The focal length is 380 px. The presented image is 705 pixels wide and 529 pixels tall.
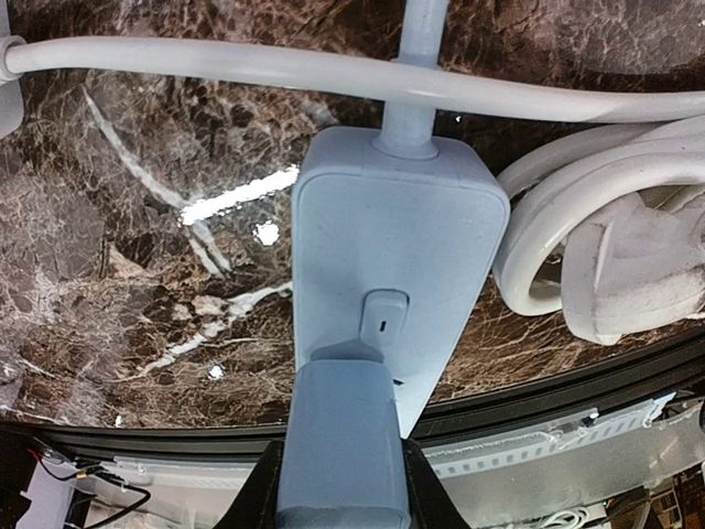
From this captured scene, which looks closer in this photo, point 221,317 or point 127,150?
point 127,150

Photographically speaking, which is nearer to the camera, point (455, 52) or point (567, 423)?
point (455, 52)

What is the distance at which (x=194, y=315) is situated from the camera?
13.6 cm

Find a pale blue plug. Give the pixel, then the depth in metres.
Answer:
[336,441], 0.074 metres

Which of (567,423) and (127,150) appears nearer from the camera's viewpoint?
(127,150)

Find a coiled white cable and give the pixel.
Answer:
(551, 220)

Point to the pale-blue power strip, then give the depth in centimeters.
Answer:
(397,254), 7.6 centimeters

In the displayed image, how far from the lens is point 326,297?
0.278ft

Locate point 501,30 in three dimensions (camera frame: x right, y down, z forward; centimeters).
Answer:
(3.6, -5.2, 6.8)

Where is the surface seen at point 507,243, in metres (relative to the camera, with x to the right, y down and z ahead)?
(0.035, -0.005, 0.075)

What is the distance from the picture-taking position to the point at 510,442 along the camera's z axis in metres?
0.206

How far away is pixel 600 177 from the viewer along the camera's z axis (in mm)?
60

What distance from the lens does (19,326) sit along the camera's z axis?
0.154 metres

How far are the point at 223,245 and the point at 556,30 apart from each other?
0.359 feet

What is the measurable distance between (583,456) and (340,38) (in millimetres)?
341

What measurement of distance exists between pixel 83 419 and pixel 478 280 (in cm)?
30.5

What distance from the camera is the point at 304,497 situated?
0.062 m

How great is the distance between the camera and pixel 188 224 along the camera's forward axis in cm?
10.7

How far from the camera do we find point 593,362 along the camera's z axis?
15.3 cm

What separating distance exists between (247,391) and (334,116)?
13.8 centimetres
